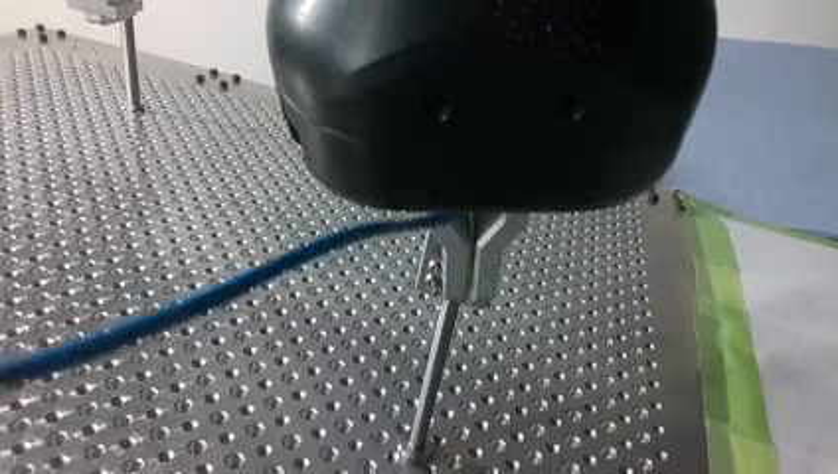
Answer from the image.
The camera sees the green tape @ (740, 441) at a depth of 35.6 cm.
